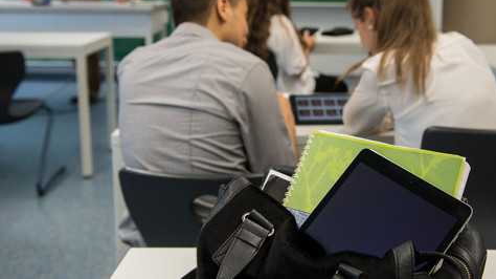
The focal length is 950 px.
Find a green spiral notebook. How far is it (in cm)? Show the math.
Location: (346, 148)
Endpoints: (296, 169), (468, 165)
Size in pixels = √((468 - 296)² + (169 - 165)²) = 172 px
Real size ≈ 24.6 cm
Depth = focal length · real size / size in pixels = 950 · 24.6 / 172 = 135.9 cm
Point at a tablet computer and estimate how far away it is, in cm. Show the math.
Location: (384, 210)
Endpoints: (315, 210), (470, 214)
Size in pixels = √((470 - 315)² + (214 - 210)²) = 155 px
Real size ≈ 21.0 cm
Depth = focal length · real size / size in pixels = 950 · 21.0 / 155 = 128.7 cm
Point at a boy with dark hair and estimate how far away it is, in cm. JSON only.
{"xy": [200, 89], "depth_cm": 235.1}
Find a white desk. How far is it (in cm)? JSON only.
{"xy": [494, 263], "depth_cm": 159.4}
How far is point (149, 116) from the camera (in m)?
2.39
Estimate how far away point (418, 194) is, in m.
1.28
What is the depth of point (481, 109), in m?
2.48
